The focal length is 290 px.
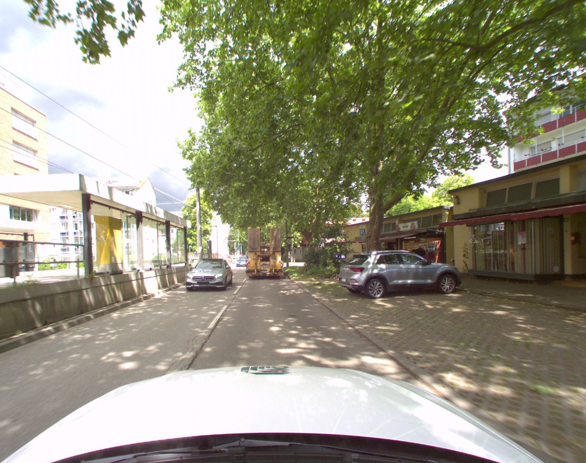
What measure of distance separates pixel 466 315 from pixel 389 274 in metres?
3.15

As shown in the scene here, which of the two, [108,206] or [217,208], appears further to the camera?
[217,208]

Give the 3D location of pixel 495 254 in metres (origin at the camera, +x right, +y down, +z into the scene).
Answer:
(8.17, 0.99, 13.03)

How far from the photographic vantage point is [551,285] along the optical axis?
1096 cm

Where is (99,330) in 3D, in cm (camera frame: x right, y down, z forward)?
(-416, 209, 571)

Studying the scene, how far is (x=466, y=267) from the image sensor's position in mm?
14956

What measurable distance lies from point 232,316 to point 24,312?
4.37 meters

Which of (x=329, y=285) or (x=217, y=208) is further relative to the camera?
(x=217, y=208)

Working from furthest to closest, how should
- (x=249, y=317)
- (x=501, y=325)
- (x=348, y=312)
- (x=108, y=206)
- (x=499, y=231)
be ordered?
(x=499, y=231) > (x=108, y=206) > (x=348, y=312) > (x=249, y=317) > (x=501, y=325)

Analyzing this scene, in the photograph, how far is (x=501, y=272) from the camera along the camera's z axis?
12325 mm

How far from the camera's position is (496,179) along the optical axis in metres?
13.4

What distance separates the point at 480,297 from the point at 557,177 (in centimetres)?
558

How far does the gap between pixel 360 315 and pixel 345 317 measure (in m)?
0.52

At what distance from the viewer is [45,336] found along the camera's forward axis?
5.10m

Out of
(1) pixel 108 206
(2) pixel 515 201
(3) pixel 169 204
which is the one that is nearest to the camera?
(1) pixel 108 206

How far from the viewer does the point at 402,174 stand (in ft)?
21.4

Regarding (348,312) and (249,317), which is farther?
(348,312)

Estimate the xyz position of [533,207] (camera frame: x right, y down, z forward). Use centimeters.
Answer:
(796, -74, 1098)

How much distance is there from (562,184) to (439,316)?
312 inches

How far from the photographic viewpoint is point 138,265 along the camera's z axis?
10.9 metres

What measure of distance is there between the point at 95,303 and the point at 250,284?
9.52 meters

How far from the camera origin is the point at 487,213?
12638 mm

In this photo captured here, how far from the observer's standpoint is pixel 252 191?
11.7m
